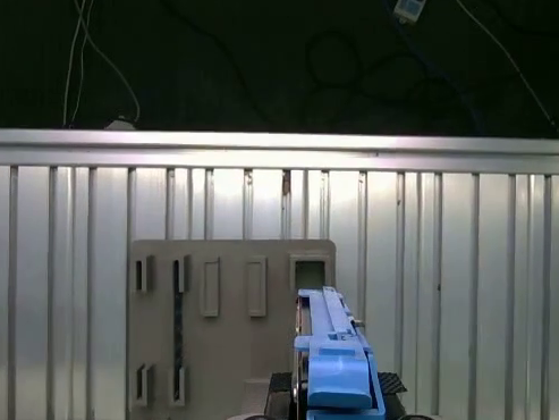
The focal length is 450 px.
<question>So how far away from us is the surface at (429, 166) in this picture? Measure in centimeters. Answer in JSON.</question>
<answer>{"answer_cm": 46.5}</answer>
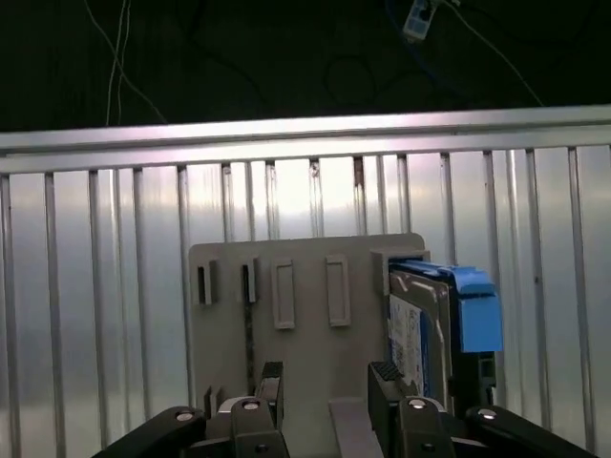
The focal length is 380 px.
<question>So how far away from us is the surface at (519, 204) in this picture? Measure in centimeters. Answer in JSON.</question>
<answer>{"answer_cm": 34.6}</answer>
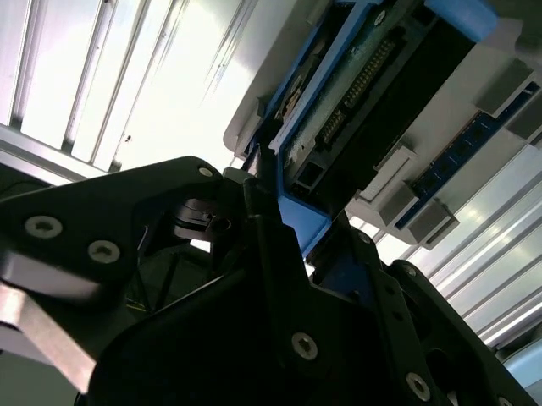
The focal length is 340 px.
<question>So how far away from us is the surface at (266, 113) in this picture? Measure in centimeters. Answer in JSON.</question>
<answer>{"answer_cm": 23.1}</answer>
